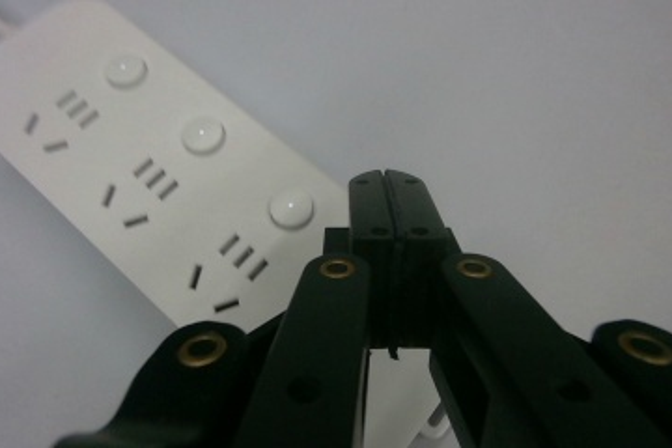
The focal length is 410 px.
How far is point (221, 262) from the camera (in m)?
0.130
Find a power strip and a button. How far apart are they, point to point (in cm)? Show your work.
Power strip: at (187, 193), depth ≈ 13.7 cm
Button: at (292, 202), depth ≈ 13.7 cm
Difference across the image ≈ 3.6 cm
Depth difference = 13.7 - 13.7 = 0.0 cm
Straight-line distance = √(difference across the image² + depth difference²) = √(3.6² + 0.0²) = 3.6 cm
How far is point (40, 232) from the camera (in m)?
0.160
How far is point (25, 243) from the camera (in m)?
0.159
